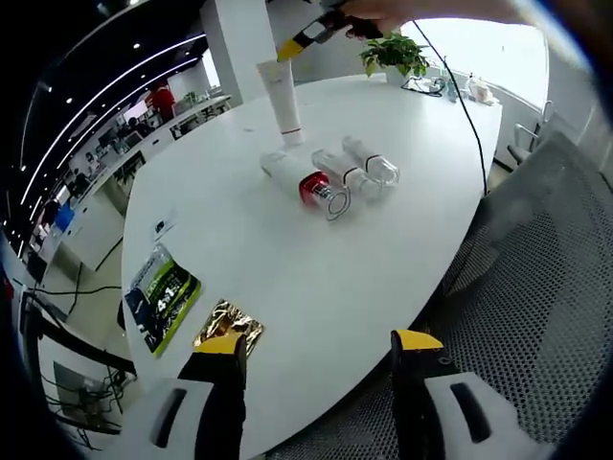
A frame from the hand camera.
Tapping the green packet located at 165,289 on its left edge sends it which way, away from the centre or toward the centre of the image?
a: toward the centre b: away from the centre
a
In the camera's view, which way would the green packet located at 165,289 need to slide to line up with the white bottle located at 299,177: right or left?
a: left b: right
b
